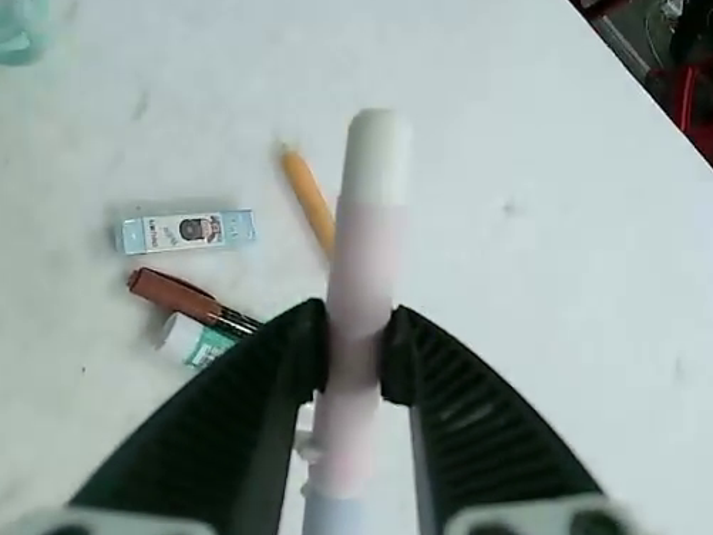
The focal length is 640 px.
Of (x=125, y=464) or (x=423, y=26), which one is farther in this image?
(x=423, y=26)

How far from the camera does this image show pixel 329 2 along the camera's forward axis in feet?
1.194

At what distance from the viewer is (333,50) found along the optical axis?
0.361 meters

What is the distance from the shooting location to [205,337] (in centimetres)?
29.5

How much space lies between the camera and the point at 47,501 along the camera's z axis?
0.263m

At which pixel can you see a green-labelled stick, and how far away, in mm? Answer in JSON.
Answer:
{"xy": [198, 340], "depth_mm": 297}

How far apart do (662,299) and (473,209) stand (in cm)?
19.4

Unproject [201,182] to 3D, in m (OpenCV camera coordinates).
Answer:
(-0.075, -0.041, 0.313)

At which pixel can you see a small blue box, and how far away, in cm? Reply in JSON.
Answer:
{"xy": [187, 231], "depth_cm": 30.6}

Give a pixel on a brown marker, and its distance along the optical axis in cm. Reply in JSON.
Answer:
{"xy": [178, 295], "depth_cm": 28.9}

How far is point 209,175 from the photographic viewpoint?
1.035 ft

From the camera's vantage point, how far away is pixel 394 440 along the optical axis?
35.6cm

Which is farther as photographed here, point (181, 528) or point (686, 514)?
point (686, 514)

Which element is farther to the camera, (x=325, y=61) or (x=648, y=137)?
(x=648, y=137)

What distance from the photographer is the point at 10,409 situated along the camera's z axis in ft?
0.858

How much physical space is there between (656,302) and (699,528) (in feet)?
0.552

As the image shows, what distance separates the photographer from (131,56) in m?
0.304

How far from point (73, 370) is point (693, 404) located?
0.435 m

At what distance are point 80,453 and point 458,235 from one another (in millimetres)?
233

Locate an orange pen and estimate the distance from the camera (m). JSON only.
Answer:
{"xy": [308, 198], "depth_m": 0.332}

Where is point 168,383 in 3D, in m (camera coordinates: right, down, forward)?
(-0.083, 0.052, 0.293)
